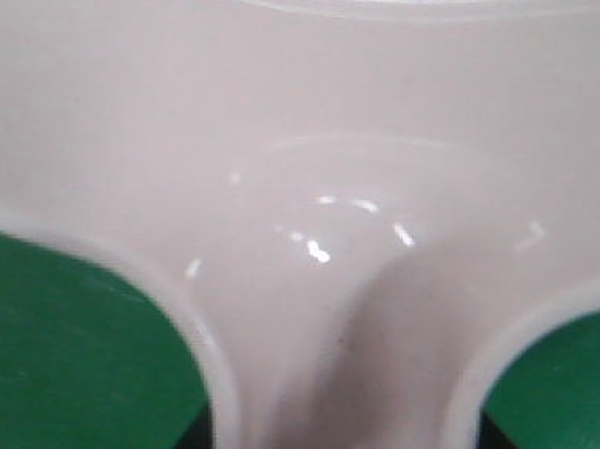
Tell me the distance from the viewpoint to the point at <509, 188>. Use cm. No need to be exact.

11 cm

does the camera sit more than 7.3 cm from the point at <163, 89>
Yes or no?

Yes

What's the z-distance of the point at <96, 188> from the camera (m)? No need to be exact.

0.12 m

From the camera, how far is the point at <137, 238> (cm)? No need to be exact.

13 cm

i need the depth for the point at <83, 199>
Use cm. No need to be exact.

13 cm

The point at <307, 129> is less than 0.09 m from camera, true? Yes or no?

No

